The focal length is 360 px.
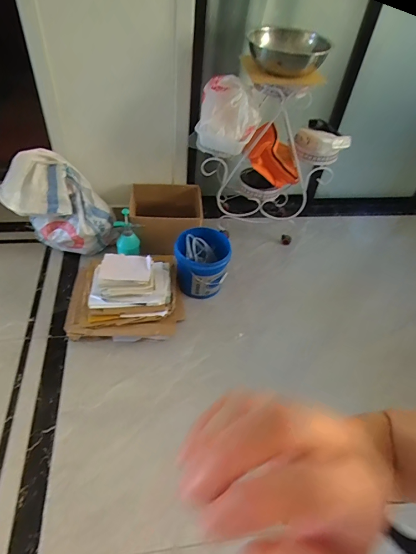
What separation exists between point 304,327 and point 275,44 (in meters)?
1.48

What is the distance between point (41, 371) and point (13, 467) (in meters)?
0.36

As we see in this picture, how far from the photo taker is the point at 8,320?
157.4 centimetres

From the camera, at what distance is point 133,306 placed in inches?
60.16

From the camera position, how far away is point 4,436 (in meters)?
1.24

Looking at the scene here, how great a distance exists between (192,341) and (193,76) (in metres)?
1.24

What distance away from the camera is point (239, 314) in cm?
180.7

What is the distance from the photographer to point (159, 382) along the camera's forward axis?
1.45 meters

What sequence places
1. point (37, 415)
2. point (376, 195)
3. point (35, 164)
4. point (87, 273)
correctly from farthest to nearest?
point (376, 195) > point (87, 273) > point (35, 164) > point (37, 415)

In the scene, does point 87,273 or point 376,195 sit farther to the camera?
point 376,195

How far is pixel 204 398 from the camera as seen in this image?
1.48 metres

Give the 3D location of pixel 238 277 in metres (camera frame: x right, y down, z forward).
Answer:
(0.162, 0.004, 1.878)

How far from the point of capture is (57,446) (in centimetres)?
122.8

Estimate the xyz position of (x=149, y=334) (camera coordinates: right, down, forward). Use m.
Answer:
(-0.252, 0.247, 1.532)

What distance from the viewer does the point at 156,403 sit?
4.596ft

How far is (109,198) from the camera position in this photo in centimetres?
207.6

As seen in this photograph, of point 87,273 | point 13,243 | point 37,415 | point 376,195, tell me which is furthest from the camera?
point 376,195

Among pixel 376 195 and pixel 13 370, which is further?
pixel 376 195

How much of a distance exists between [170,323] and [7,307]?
0.76m

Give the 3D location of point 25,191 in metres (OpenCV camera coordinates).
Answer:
(-0.806, -0.379, 1.575)

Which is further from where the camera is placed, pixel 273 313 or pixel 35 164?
pixel 273 313

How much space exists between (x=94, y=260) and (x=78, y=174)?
1.381ft

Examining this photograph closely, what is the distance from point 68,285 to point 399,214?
2052 mm
